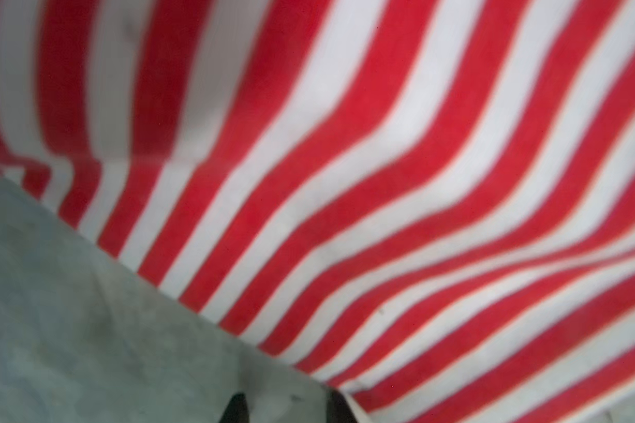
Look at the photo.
### Quick sanity check: is the striped cloth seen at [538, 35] closer than 20cm to the end effector tips? True or false?
true

